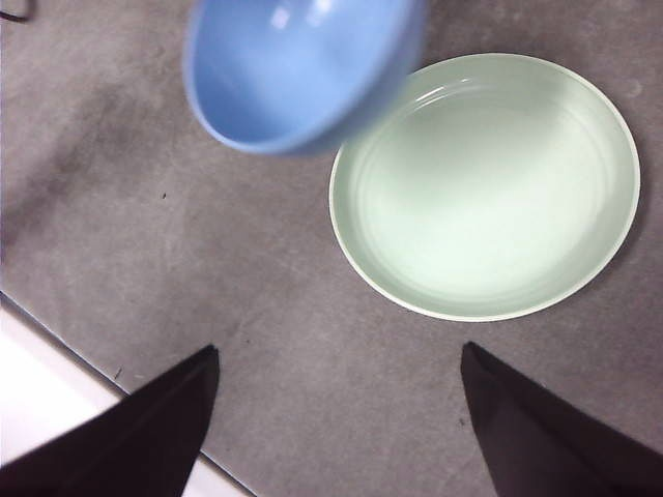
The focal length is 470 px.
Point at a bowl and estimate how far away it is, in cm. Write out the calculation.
Pixel: (295, 67)
Endpoints: (183, 78), (403, 78)
Apparent size = 403 - 183 = 220 px
Physical size ≈ 13.8 cm
Distance from the camera = focal length × physical size / apparent size = 470 × 13.8 / 220 = 29.5 cm
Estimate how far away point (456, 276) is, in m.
0.317
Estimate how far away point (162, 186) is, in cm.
42.8
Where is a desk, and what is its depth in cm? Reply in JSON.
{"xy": [41, 393], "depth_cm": 38.5}
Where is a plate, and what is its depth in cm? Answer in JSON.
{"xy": [487, 186], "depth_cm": 33.4}
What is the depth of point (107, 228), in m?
0.430
